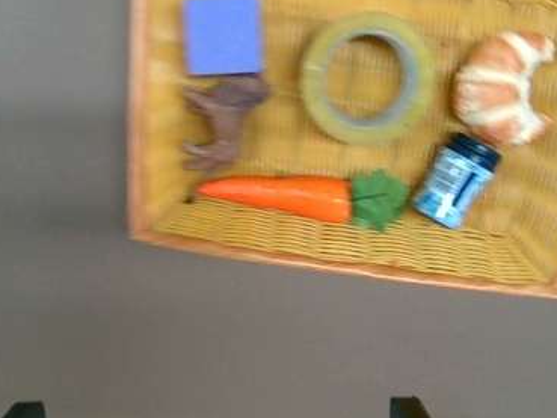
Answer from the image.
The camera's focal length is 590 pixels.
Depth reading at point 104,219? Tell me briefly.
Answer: Roughly 57.5 cm.
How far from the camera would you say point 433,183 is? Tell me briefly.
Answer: About 52.5 cm.
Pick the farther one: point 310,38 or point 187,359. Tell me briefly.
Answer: Point 187,359, I'd say.
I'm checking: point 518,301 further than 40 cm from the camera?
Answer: Yes
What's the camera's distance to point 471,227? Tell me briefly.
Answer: Close to 57.0 cm.
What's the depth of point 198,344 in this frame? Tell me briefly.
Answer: It's 60.6 cm away.
